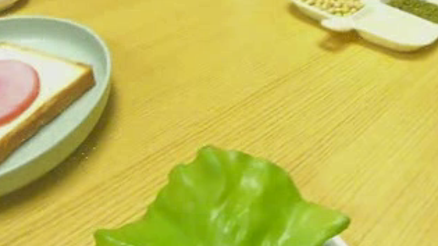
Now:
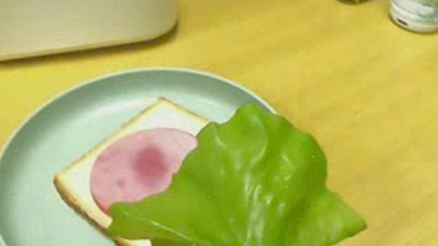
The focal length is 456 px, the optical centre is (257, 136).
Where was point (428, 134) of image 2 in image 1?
[254, 52]
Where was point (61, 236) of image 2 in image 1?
out of view
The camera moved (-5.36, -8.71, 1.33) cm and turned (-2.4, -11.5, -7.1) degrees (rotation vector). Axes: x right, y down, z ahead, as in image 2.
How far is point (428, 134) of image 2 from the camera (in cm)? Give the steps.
Match in image 1: (254, 52)
Lens distortion: too large to triangulate
Depth by eye ~ 34.2 cm
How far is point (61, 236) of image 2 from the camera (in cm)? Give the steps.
Match in image 1: out of view, so can't triangulate
Depth by eye ~ 25.1 cm
